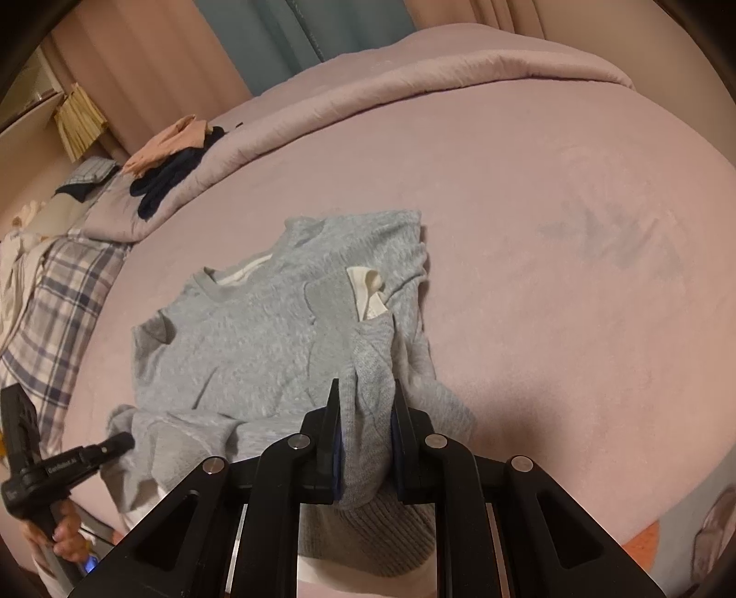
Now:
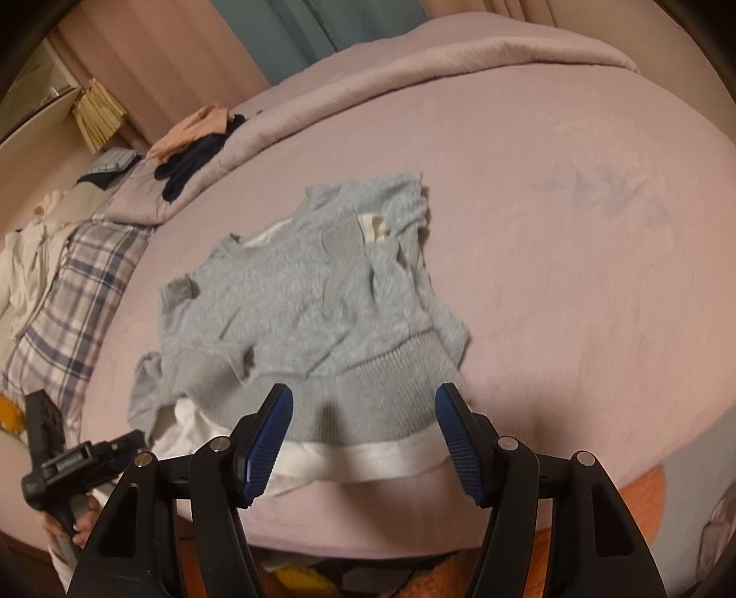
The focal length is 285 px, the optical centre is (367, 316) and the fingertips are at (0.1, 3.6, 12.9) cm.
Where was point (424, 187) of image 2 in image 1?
[422, 228]
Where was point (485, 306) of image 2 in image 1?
[492, 382]
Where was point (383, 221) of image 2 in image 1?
[377, 274]
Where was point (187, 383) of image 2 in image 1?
[165, 470]
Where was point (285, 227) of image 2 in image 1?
[264, 266]
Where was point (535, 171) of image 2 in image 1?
[542, 209]
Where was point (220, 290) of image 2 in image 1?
[194, 339]
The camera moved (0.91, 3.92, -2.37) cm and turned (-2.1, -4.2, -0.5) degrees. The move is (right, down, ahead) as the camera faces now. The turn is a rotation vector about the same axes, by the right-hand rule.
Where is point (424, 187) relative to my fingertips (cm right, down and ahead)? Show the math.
Same point in image 1: (422, 228)
Lens distortion: too large to triangulate
Estimated depth ≈ 25.8 cm
Right of the camera ≈ 5.6 cm
Down from the camera ≈ -12.7 cm
From the fingertips = (right, down, depth) - fingertips = (5.6, -12.7, 25.8) - (0.1, 3.6, 12.9) = (5.5, -16.3, 12.9) cm
Is that point where the fingertips would close? no
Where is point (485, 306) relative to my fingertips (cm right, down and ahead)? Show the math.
Same point in image 1: (492, 382)
Lens distortion: too large to triangulate
Estimated depth ≈ 17.0 cm
Right of the camera ≈ 7.5 cm
Down from the camera ≈ -0.7 cm
From the fingertips = (right, down, depth) - fingertips = (7.5, -0.7, 17.0) - (0.1, 3.6, 12.9) = (7.4, -4.3, 4.1) cm
Is that point where the fingertips would close? no
